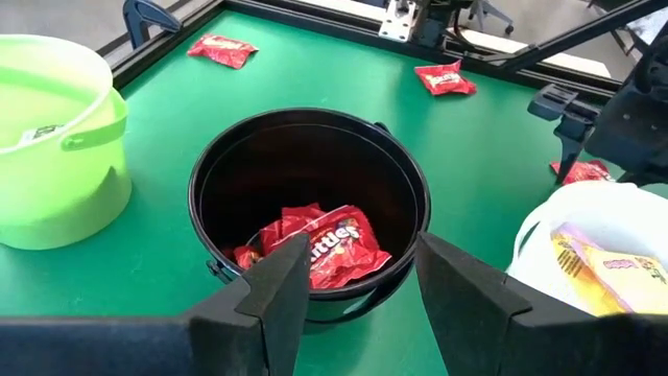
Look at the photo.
Should the end effector go left or right so it's aligned with the black bucket at pixel (308,198)? -> That's left.
Would moving the gripper 30 cm in its pointing direction leave it still before the black bucket at pixel (308,198)? -> No
